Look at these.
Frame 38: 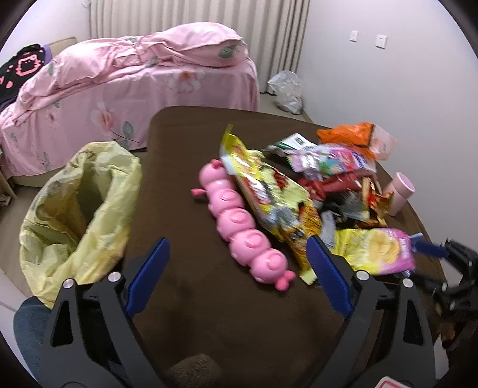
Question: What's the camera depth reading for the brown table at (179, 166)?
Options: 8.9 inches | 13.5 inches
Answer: 8.9 inches

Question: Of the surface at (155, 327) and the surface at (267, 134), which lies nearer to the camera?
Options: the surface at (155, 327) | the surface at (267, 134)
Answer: the surface at (155, 327)

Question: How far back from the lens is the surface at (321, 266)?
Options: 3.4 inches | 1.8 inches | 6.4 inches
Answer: 3.4 inches

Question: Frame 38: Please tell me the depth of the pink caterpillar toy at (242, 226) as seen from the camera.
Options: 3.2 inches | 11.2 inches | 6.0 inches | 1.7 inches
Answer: 6.0 inches

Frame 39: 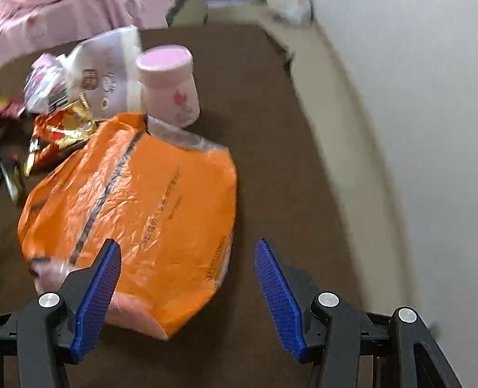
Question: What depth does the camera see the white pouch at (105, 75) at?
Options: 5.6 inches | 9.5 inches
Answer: 9.5 inches

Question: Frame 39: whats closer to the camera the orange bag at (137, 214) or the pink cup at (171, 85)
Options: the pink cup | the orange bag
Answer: the orange bag

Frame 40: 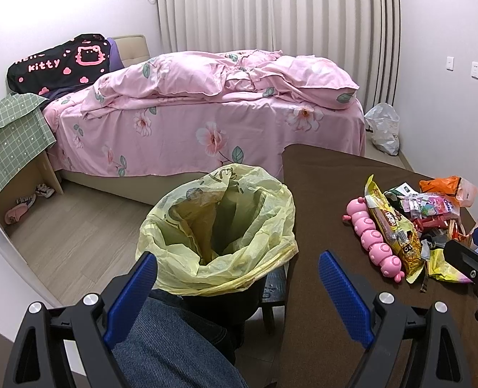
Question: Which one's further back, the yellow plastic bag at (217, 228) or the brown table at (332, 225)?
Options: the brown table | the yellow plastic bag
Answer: the yellow plastic bag

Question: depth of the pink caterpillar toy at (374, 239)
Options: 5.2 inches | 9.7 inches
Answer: 9.7 inches

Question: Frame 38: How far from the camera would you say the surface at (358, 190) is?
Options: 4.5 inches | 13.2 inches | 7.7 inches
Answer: 7.7 inches

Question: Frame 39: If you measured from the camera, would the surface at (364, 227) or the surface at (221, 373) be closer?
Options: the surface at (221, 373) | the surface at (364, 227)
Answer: the surface at (221, 373)

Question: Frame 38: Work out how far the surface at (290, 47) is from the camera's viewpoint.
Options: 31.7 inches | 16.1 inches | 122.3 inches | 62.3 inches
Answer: 62.3 inches

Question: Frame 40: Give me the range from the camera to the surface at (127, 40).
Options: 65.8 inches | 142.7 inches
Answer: 65.8 inches

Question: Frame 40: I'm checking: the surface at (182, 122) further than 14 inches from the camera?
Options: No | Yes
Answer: Yes

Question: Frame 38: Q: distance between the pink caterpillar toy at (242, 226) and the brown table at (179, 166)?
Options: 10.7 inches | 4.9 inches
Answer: 4.9 inches

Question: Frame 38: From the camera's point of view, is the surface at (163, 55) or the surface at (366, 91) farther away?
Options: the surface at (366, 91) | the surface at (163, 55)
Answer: the surface at (366, 91)

